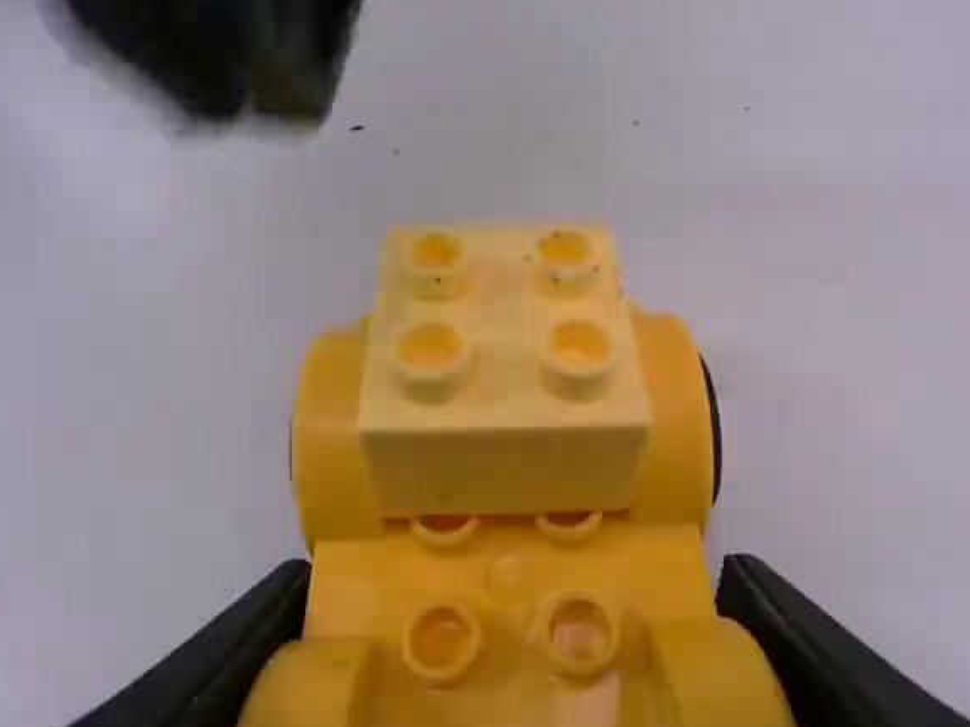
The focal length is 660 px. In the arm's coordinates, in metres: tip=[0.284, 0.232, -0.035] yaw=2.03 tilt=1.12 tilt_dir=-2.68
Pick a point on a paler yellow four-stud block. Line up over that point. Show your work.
Paler yellow four-stud block: pixel (501, 398)
Going straight down, the gripper lands at: (528, 596)
Offset right in the picture ≈ -0.002 m
Offset up in the picture ≈ 0.011 m
Picture right, in the arm's axes = (cos(yaw), sin(yaw)) = (cos(2.03), sin(2.03)) = (-0.443, 0.896)
Picture up, in the arm's axes = (-sin(yaw), cos(yaw)) = (-0.896, -0.443)
Move = offset right × picture right + offset up × picture up = -0.002 × (-0.443, 0.896) + 0.011 × (-0.896, -0.443) = (-0.009, -0.007) m
Goal = tip + move = (0.284, 0.232) + (-0.009, -0.007) = (0.275, 0.225) m
Distance to move = √((-0.009)² + (-0.007)²) = 0.011 m
Lined up to begin with (within 0.02 m)? 0.011 < 0.02, so yes
